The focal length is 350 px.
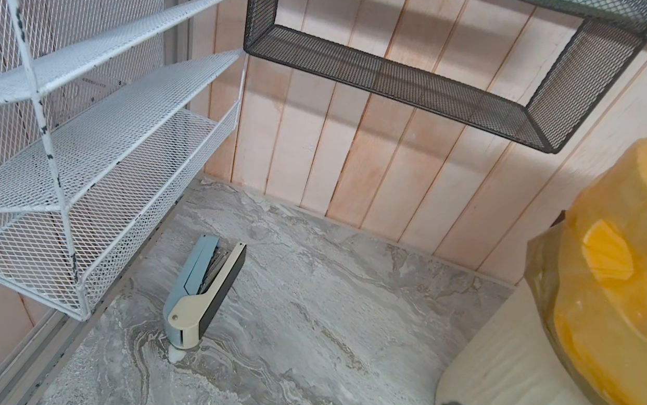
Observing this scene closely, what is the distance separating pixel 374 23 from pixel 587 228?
0.336 metres

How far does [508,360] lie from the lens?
12.93 inches

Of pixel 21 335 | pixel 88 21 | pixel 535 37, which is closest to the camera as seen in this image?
pixel 88 21

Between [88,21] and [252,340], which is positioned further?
[252,340]

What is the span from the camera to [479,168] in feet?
1.886

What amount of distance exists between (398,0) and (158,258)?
1.445 feet

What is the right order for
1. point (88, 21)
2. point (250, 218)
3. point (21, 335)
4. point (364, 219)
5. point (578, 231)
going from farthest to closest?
point (364, 219), point (250, 218), point (21, 335), point (88, 21), point (578, 231)

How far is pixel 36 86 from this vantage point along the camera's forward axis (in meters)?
0.137

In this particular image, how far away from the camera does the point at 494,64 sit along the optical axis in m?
0.501

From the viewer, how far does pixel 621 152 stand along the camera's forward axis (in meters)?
0.544

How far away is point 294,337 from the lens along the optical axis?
434 mm

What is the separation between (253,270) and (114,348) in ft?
0.656

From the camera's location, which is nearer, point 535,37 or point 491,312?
point 535,37

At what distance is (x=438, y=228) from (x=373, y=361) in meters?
0.271

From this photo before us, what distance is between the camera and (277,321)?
17.43 inches

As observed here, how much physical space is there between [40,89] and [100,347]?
1.022 feet

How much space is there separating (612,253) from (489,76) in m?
0.317

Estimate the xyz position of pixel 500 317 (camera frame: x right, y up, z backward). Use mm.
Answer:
(167, -107, -369)

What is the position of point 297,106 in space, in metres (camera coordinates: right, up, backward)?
(-0.045, 0.138, -0.557)

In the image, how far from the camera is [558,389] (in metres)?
0.277

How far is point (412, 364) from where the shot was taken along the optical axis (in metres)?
0.462

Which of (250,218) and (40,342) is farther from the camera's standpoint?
(250,218)

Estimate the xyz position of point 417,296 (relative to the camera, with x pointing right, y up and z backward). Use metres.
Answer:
(0.135, -0.134, -0.550)
